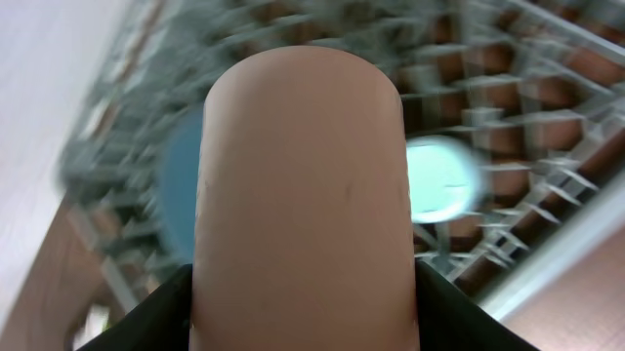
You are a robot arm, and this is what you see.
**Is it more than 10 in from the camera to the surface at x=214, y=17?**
yes

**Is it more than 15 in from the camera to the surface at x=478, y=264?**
no

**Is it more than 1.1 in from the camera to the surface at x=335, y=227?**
yes

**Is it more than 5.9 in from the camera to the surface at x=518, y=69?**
yes

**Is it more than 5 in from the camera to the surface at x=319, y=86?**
no

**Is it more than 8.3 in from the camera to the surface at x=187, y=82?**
yes

